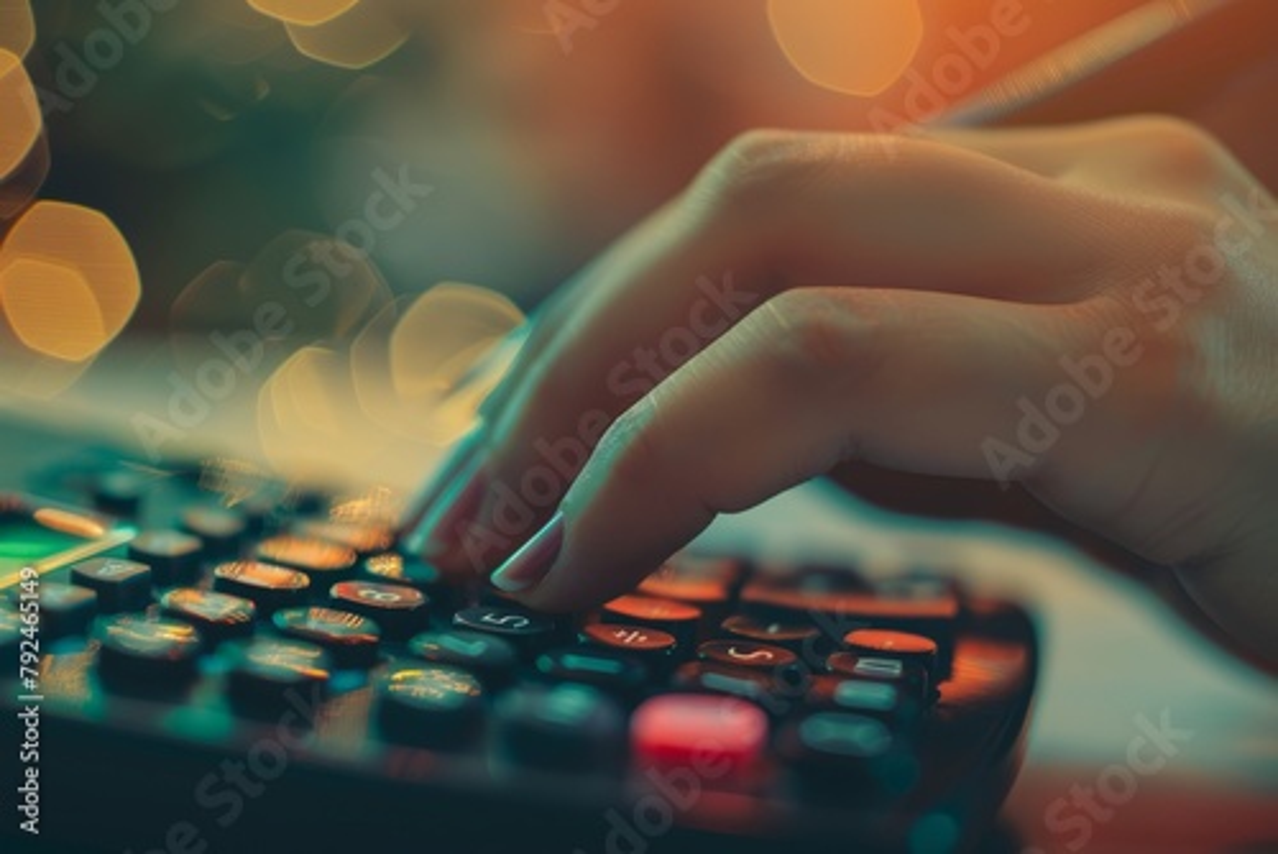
Of the red button @ [699, 735] and the calculator button @ [852, 607], the one in front from the camera's view is the red button.
Measured from the camera, the numeric key @ [561, 727] is 0.204 metres away.
End to end, the numeric key @ [561, 727] spans about 0.013 metres.
The true length of the calculator button @ [852, 607], not its pixel size, is 0.027 metres.
